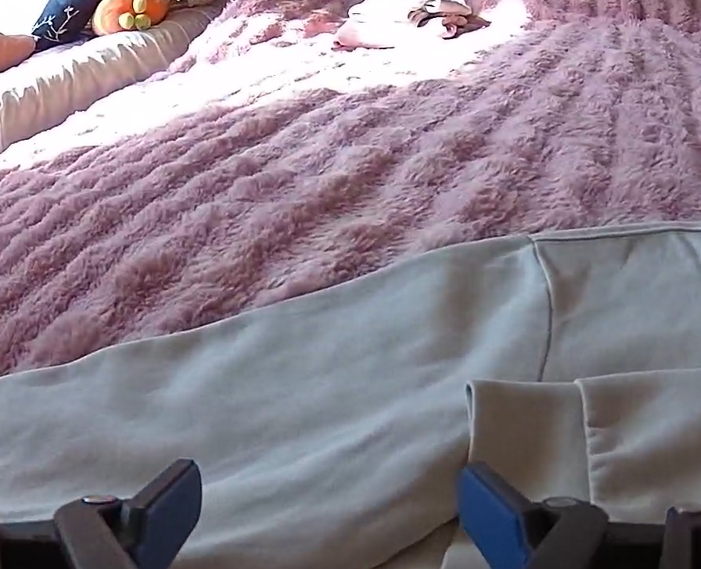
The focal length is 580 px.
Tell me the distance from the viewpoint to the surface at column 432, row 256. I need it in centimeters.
about 34.7 cm
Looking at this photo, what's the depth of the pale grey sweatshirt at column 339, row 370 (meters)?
about 0.283 m
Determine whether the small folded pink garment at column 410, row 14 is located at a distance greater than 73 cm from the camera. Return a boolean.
true
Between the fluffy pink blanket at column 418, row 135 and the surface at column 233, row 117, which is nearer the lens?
the fluffy pink blanket at column 418, row 135
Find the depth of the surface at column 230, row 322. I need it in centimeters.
about 33.2 cm
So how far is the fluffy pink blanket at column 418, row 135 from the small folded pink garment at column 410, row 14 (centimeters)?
about 69.0 cm
